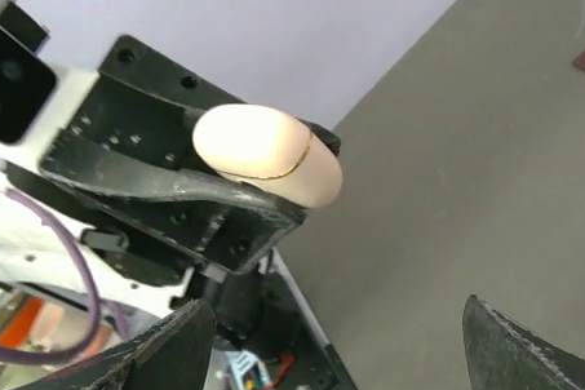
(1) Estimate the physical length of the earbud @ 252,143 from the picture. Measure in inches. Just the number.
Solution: 2.1
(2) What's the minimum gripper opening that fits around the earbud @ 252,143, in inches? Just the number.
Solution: 1.0
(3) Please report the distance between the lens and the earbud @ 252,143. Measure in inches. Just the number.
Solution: 6.3
